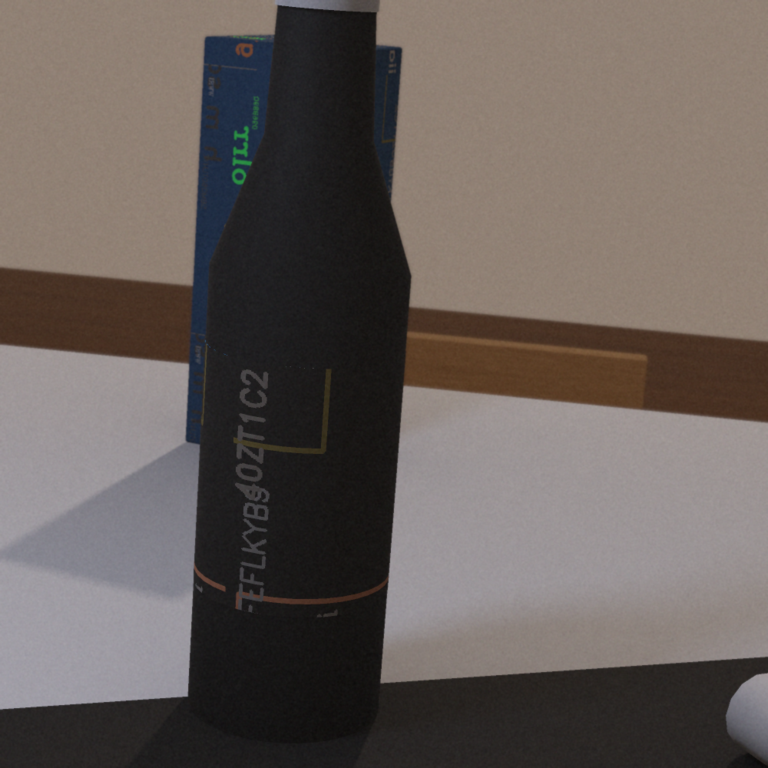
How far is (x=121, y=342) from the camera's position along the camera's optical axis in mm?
4427

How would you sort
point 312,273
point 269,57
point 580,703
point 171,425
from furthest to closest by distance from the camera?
point 171,425 > point 269,57 > point 580,703 > point 312,273

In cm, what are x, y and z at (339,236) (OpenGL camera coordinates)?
(-1.3, 4.2, -50.2)

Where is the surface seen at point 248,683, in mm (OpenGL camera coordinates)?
(-40, -89, -529)

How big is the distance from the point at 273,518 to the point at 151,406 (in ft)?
1.336

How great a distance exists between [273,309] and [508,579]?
0.758ft

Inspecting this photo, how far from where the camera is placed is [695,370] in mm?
4585

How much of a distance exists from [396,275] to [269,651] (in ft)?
0.383

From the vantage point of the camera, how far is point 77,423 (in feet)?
2.857

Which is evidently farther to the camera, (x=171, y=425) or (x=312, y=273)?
(x=171, y=425)

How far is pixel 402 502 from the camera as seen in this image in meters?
0.783

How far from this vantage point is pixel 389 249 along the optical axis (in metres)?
0.513

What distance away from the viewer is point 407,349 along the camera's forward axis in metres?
3.344

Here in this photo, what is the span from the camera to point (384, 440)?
1.718 ft

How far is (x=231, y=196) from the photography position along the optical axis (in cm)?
81.7

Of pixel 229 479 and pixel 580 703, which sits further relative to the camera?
pixel 580 703

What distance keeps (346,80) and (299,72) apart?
0.044ft

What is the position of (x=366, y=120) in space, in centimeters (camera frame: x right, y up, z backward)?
(-0.5, 7.5, -51.0)

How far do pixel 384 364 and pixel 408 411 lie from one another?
426 mm

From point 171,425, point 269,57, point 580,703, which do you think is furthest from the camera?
point 171,425

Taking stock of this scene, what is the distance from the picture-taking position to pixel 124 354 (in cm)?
429.9

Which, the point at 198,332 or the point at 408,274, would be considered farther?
the point at 198,332

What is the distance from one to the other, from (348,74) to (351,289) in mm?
61
